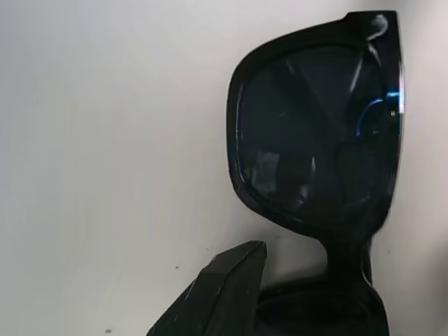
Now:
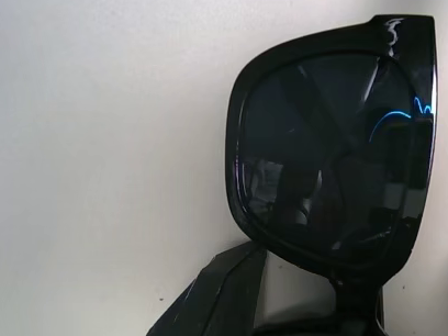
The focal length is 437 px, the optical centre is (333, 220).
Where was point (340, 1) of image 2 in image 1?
[320, 1]
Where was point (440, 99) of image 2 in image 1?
[409, 83]
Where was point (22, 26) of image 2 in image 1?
[54, 33]
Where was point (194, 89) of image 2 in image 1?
[199, 81]
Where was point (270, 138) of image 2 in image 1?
[265, 120]
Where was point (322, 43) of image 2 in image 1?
[305, 37]
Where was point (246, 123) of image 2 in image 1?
[244, 108]
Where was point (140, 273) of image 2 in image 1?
[157, 242]
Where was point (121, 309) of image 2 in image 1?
[142, 274]
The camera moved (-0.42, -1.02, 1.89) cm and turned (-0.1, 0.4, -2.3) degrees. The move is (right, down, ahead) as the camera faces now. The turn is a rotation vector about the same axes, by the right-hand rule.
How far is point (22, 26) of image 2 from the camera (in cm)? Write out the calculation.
Match in image 1: (54, 33)
Lens distortion: small
Corrected for the turn = (54, 33) rotated by (0.1, -0.4, 2.3) degrees = (57, 20)
Disparity in x = 57 - 22 = 35 px
Pixels from centre = 57 - 333 = -276 px
Depth = (focal length × move right - pixels from centre × move ahead) / disparity = (437 × (-0.42) - (-276) × 1.89) / 35 = (-183.54 - (-521.64)) / 35 = 338.1 / 35 = 9.7 cm
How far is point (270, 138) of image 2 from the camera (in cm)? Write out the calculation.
Match in image 1: (265, 120)
Lens distortion: small
Corrected for the turn = (265, 120) rotated by (0.1, -0.4, 2.3) degrees = (266, 116)
Disparity in y = 116 - 138 = -22 px
Pixels from centre = 116 - 220 = -104 px
Depth = (focal length × move down - pixels from centre × move ahead) / disparity = (437 × (-1.02) - (-104) × 1.89) / (-22) = (-445.74 - (-196.56)) / (-22) = -249.18 / (-22) = 11.3 cm
